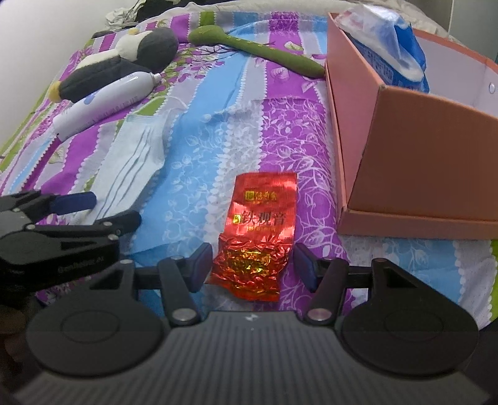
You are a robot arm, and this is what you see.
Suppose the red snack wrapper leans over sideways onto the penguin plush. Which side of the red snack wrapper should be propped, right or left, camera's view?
left

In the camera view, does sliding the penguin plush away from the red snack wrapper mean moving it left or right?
left

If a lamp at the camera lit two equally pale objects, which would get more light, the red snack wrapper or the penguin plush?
the red snack wrapper

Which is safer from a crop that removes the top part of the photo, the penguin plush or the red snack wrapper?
the red snack wrapper

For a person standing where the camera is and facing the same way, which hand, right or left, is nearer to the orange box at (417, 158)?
right

